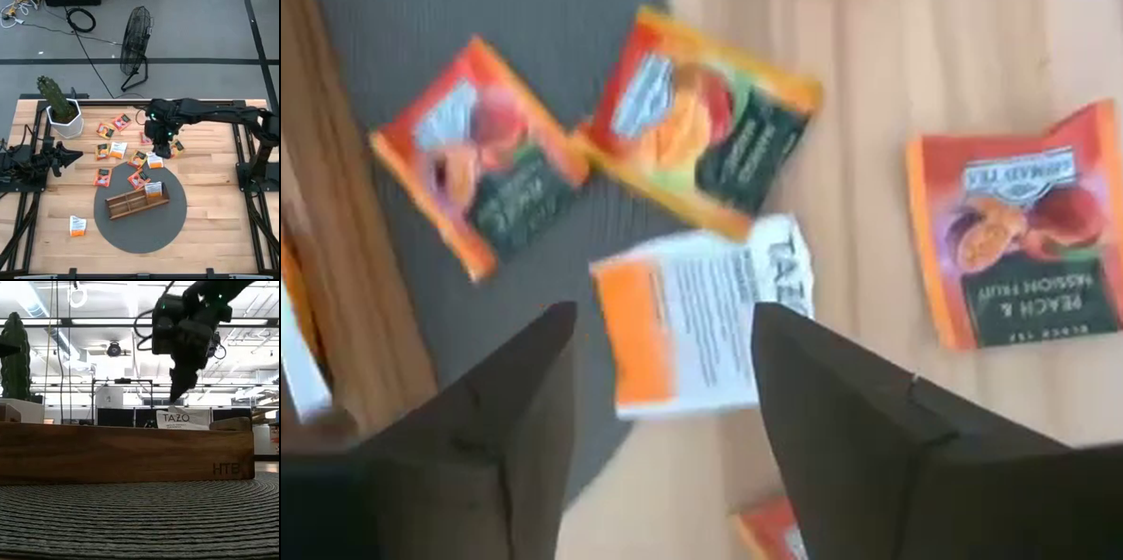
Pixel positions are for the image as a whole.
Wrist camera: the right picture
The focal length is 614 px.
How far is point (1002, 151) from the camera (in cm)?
20.0
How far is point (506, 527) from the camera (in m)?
0.059
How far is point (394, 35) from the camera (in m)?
0.262
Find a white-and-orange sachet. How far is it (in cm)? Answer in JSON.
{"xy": [689, 319], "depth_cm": 22.3}
